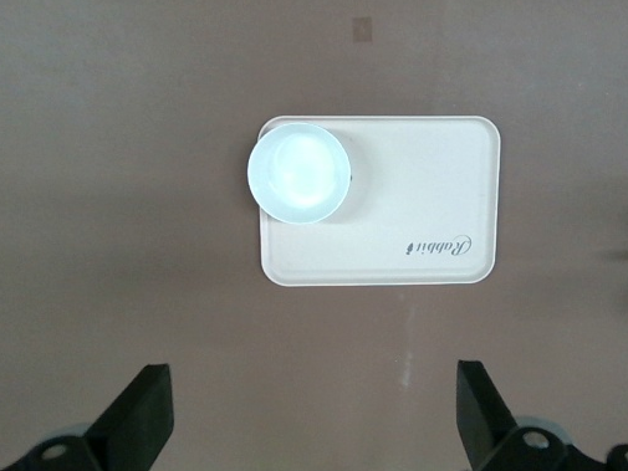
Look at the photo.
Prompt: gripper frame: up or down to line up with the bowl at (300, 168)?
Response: It's up in the gripper's frame.

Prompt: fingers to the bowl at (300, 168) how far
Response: The gap is 44.1 centimetres.

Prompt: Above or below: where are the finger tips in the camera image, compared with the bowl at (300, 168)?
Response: In the camera image, the finger tips are below the bowl at (300, 168).

